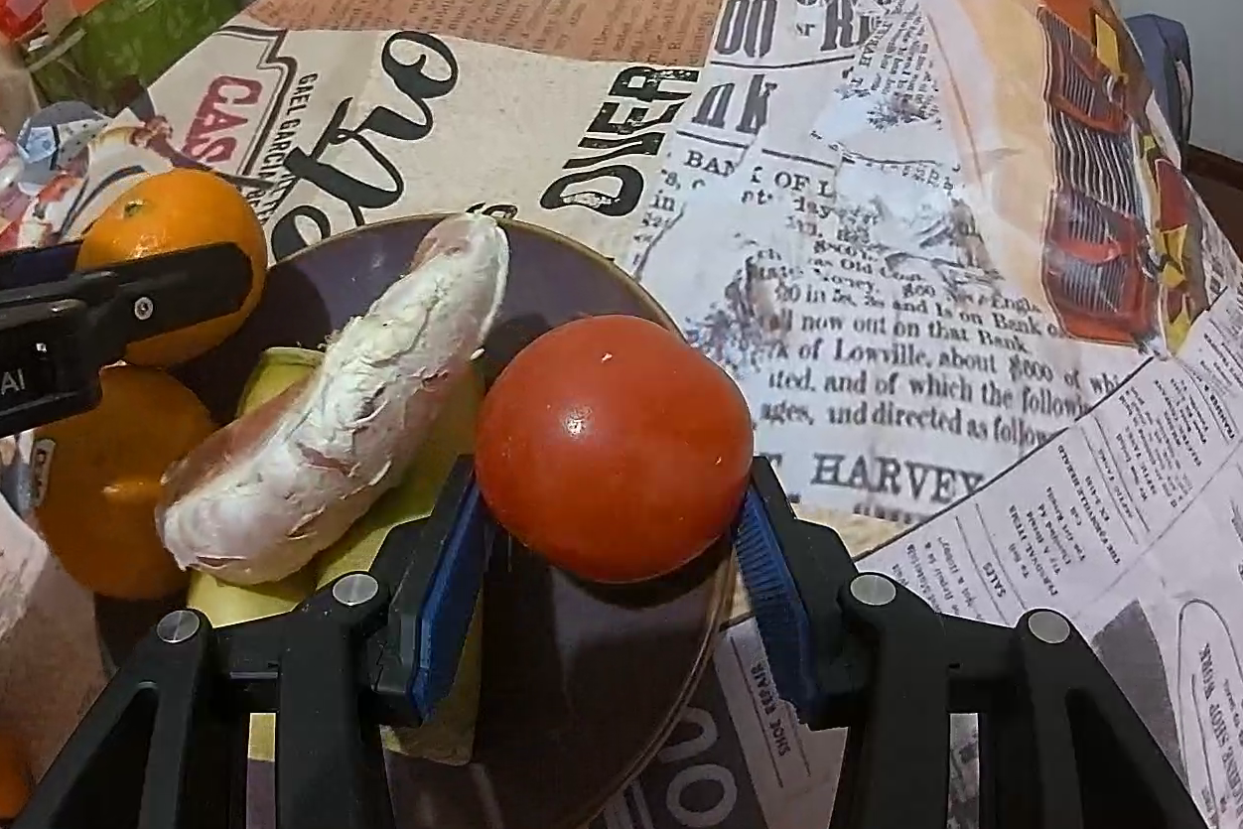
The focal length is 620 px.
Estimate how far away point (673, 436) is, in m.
0.094
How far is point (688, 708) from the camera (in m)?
0.117
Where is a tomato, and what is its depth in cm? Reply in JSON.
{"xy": [612, 435], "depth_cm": 9.2}
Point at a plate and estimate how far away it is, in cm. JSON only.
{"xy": [589, 676], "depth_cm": 10.8}
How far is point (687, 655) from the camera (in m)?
0.106
